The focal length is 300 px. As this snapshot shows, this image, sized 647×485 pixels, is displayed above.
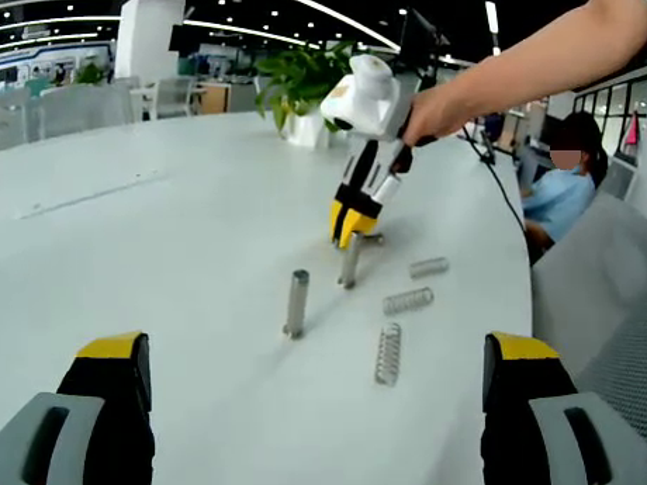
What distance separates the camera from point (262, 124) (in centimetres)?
100.4

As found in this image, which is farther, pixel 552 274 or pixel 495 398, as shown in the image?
pixel 552 274

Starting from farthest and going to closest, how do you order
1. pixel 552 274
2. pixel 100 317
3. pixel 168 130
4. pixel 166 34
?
pixel 166 34 > pixel 168 130 > pixel 552 274 > pixel 100 317

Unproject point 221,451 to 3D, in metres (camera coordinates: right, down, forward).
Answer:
(-0.055, 0.122, 0.132)

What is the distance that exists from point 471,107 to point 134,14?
6295 mm

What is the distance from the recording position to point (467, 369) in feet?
0.686

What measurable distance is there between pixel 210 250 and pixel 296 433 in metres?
0.209

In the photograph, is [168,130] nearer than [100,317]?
No

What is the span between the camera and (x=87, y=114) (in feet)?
2.377

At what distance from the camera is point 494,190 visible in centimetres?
71.3

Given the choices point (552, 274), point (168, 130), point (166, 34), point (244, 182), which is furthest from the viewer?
point (166, 34)

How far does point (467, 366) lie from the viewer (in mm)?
211

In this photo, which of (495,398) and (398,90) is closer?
(495,398)

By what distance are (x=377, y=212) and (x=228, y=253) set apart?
6.37 inches

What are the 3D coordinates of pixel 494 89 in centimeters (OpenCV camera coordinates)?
(17.1, -14.5, 23.0)

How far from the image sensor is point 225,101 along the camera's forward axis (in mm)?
4272

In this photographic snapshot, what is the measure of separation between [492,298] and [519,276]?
0.301ft

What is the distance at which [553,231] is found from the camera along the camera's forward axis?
0.876 m

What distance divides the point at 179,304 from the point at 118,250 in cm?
11.3

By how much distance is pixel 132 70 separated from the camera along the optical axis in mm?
4015

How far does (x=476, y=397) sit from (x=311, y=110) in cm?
70.1

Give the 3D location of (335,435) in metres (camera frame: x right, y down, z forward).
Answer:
(0.008, 0.119, 0.155)

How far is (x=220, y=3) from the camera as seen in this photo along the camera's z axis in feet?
14.518
